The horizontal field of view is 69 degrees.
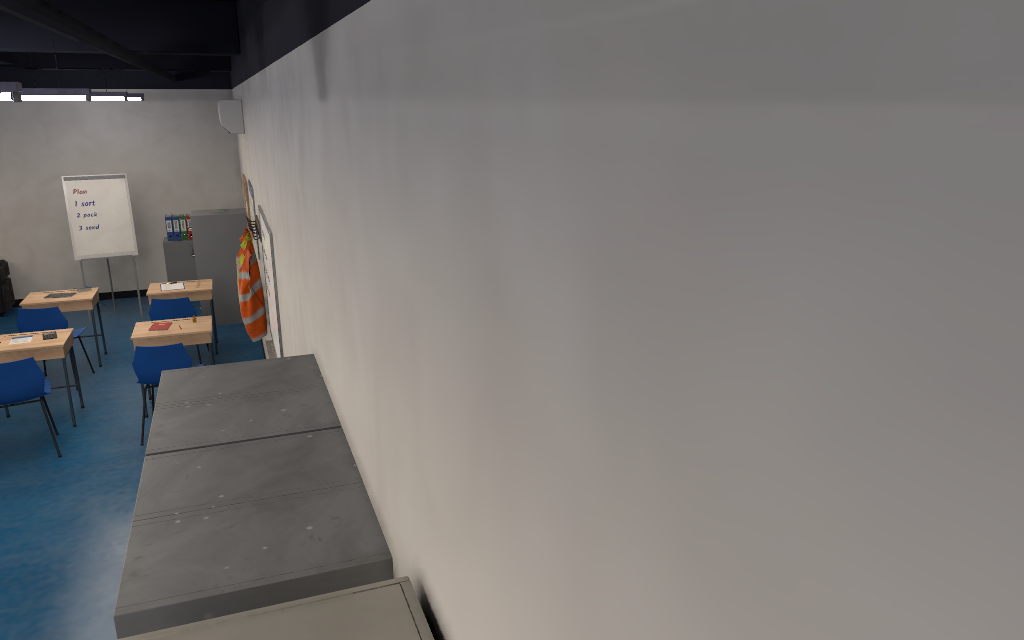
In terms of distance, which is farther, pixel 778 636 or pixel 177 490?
pixel 177 490

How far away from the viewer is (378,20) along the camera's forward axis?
3.314 feet

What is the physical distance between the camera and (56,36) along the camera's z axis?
5263 mm

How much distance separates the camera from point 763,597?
1.148ft

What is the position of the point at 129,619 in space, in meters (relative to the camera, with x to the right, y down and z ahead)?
(-0.613, 0.480, 1.206)

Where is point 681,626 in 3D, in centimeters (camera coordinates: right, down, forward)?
(9.5, 17.2, 42.2)

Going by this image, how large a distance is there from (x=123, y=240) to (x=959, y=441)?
1011.5 cm

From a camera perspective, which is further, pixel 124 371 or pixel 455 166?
pixel 124 371

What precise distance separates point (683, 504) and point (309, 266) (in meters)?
2.012

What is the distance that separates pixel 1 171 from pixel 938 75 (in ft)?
37.141

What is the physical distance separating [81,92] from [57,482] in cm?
268.7

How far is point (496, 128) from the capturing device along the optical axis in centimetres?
62.3

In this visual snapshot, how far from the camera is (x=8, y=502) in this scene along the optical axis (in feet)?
16.527

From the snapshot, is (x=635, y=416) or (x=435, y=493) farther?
(x=435, y=493)

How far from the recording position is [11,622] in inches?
152.79

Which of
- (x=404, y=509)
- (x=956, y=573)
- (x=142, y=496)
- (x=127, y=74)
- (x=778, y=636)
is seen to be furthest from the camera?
(x=127, y=74)

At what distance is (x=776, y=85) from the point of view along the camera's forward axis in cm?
30.8

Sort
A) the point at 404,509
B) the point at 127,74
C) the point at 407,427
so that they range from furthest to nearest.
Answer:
the point at 127,74
the point at 404,509
the point at 407,427

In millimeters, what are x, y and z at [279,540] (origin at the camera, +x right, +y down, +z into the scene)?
(-433, 411, 1401)

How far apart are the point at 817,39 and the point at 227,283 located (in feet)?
30.488

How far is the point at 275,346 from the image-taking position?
489.0cm

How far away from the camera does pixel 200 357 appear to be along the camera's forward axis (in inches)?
286.96

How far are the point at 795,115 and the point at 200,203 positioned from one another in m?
10.970
